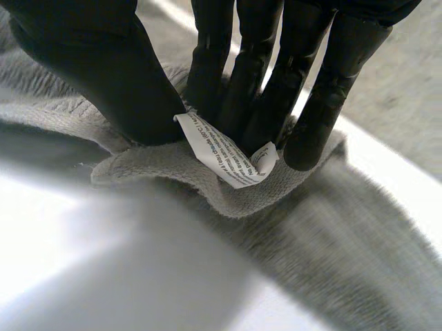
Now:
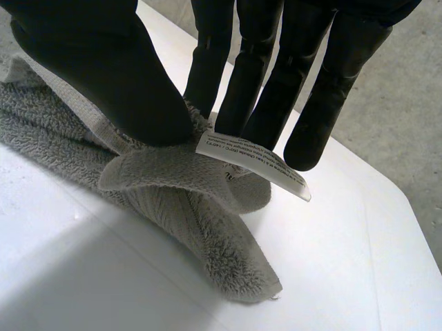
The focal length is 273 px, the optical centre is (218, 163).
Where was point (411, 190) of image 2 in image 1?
out of view
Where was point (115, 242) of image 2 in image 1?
out of view
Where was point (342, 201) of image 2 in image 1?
out of view
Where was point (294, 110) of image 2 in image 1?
[428, 174]
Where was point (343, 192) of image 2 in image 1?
out of view
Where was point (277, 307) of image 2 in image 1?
out of view
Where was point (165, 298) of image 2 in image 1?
out of view
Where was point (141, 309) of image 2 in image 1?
out of view
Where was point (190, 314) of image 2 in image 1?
out of view
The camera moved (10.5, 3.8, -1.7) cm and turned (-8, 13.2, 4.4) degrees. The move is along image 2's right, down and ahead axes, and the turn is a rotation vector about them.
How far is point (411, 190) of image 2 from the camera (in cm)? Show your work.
In image 1: out of view, so can't triangulate
Depth ≈ 59.3 cm
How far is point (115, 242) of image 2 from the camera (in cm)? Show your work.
In image 1: out of view, so can't triangulate
Depth ≈ 14.0 cm
